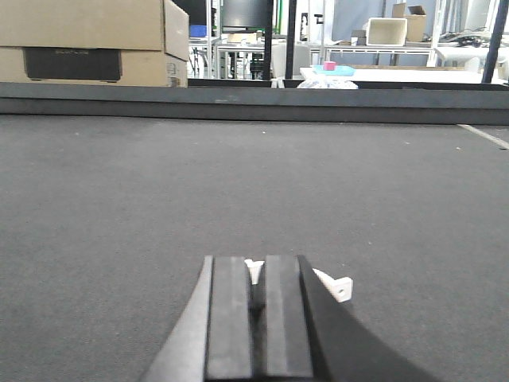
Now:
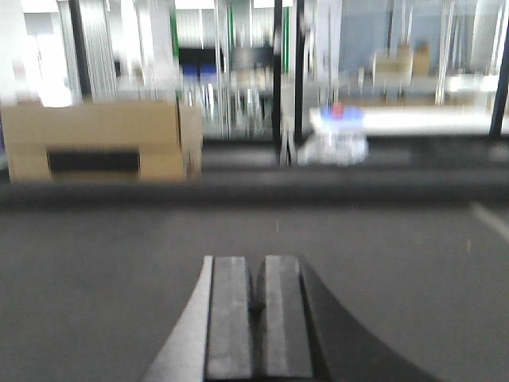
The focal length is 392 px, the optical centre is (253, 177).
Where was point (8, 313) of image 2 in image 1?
out of view
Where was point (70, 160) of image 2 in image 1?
[49, 61]
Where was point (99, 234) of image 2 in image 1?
[79, 134]
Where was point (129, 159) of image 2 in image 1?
[110, 65]
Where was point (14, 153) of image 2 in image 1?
out of view
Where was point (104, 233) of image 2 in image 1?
[84, 134]
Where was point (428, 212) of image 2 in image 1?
[417, 127]
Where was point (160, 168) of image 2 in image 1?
[144, 73]
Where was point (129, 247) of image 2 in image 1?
[109, 143]
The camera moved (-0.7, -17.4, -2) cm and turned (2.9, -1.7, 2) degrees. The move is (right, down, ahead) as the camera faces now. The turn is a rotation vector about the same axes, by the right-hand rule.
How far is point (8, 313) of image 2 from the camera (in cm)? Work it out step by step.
Match in image 1: out of view, so can't triangulate
Depth by eye: about 65.7 cm
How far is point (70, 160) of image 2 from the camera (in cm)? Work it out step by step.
Match in image 1: (49, 61)
Lens distortion: small
Without the rotation = (49, 61) rotated by (-2.9, 1.7, -2) degrees = (63, 91)
Parallax in y = 91 - 160 = -69 px
Pixels from centre = 91 - 177 = -86 px
Depth = (focal length * move down - pixels from centre * move ahead) / parallax = (392 * (-17.4) - (-86) * (-2)) / (-69) = (-6820.8 - 172) / (-69) = -6992.8 / (-69) = 101.3 cm
